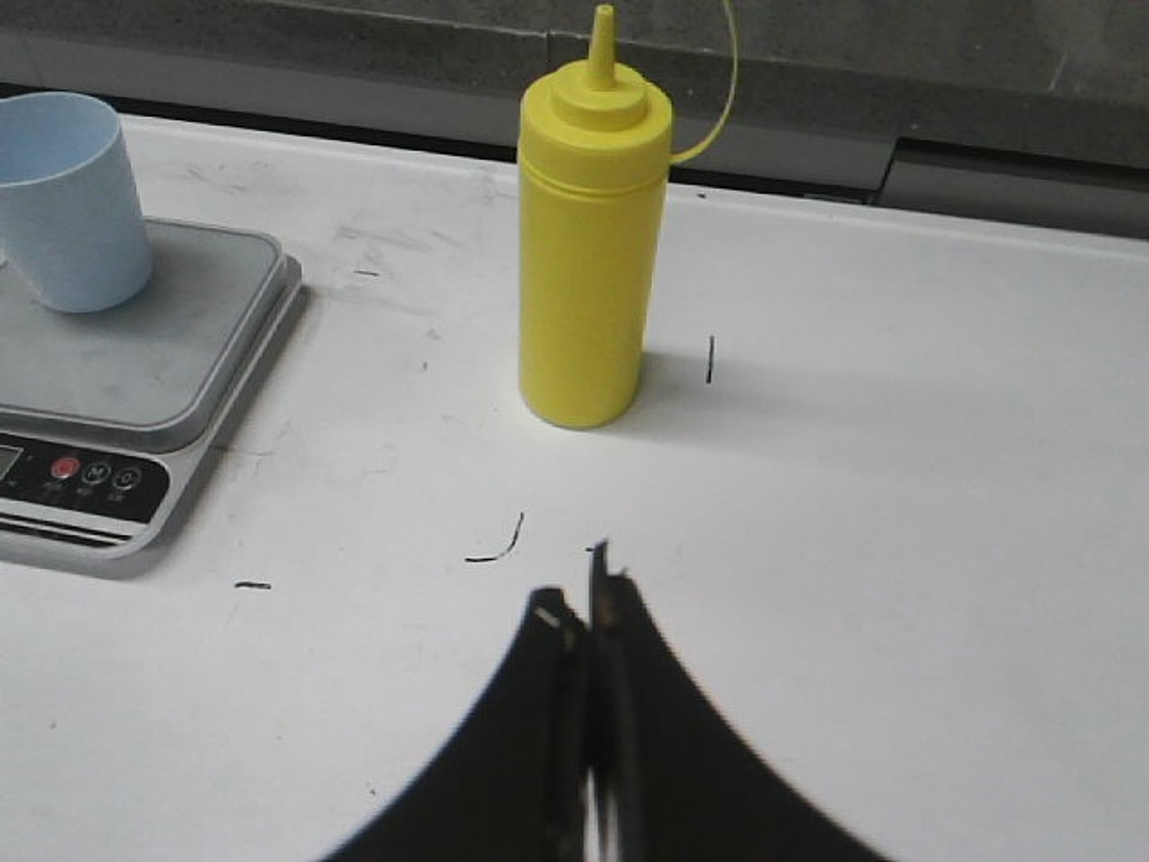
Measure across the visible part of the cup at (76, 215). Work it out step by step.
Actual span ~ 10.2 cm
Edge pixels: (76, 94), (76, 313)
Span in the image = 313 - 94 = 219 px
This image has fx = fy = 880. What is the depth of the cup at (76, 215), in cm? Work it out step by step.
Distance = focal length * actual span / span in the image = 880 * 10.2 / 219 = 41.0 cm
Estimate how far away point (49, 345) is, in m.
0.43
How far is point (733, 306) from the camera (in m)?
0.53
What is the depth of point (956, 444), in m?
0.46
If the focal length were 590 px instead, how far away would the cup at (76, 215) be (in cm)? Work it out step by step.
Distance = focal length * actual span / span in the image = 590 * 10.2 / 219 = 27.5 cm
